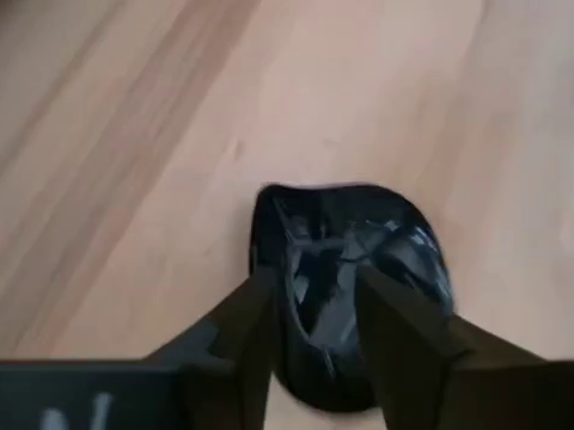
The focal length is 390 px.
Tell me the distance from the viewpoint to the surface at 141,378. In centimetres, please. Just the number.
3.4
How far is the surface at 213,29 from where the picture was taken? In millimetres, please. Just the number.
177
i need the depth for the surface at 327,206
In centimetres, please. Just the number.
14.4
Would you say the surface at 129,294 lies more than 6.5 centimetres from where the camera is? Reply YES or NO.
YES
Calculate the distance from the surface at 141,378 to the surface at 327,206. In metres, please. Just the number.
0.115
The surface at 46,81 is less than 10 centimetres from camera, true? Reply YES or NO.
NO
